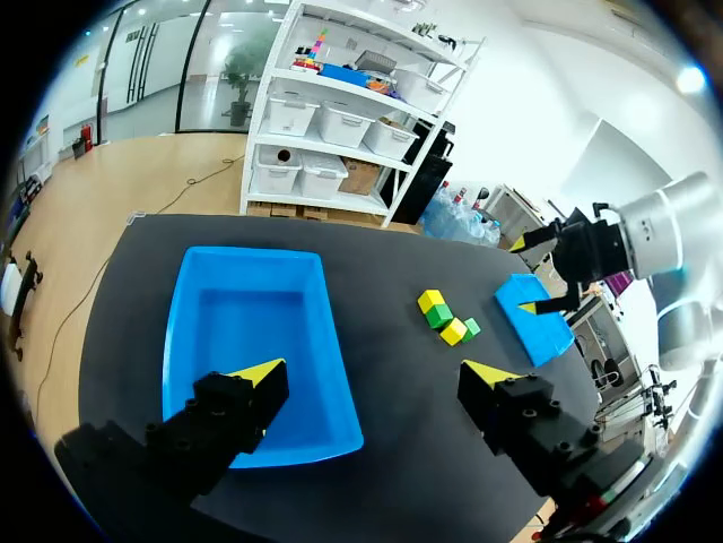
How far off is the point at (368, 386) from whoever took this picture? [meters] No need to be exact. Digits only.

0.28

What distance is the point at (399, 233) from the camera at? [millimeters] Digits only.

544

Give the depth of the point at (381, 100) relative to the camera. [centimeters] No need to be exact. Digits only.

111

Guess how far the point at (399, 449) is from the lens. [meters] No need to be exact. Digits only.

0.23

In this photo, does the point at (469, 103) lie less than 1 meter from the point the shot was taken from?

No

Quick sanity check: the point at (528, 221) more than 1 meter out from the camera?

Yes

